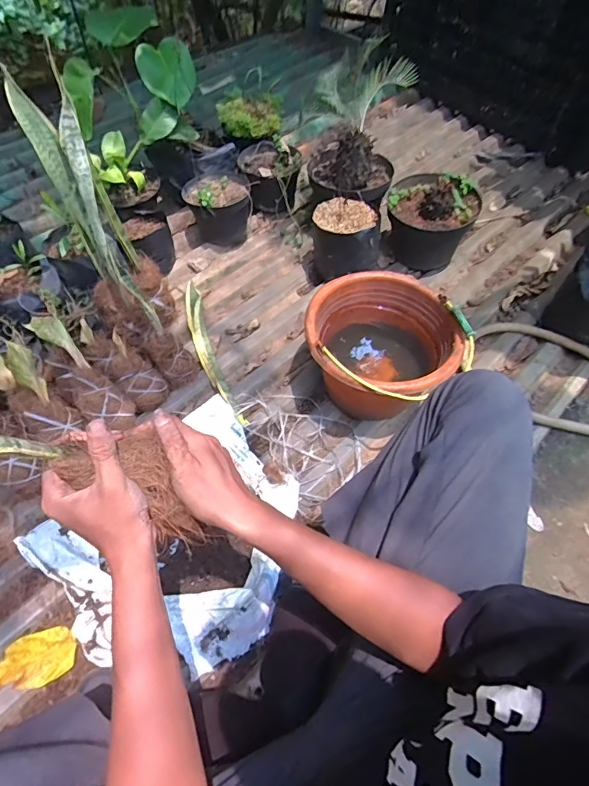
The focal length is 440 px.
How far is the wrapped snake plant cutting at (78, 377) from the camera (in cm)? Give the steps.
Edges: (30, 321), (125, 429)
Physical span ≈ 27.2 cm
Span in pixels = √((125 - 30)² + (429 - 321)²) = 144 px
Distance from the camera = focal length × physical span / span in pixels = 440 × 27.2 / 144 = 83.1 cm
